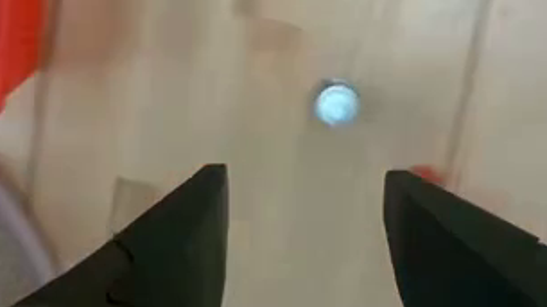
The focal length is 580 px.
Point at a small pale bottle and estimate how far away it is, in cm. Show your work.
Pixel: (336, 103)
Edge pixels: (312, 103), (359, 103)
Apparent size = 359 − 312 = 47 px
Physical size ≈ 2.1 cm
Distance = focal length × physical size ÷ apparent size = 580 × 2.1 ÷ 47 = 25.9 cm
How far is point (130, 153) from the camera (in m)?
0.31
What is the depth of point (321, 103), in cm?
25.9
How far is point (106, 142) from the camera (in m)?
0.31
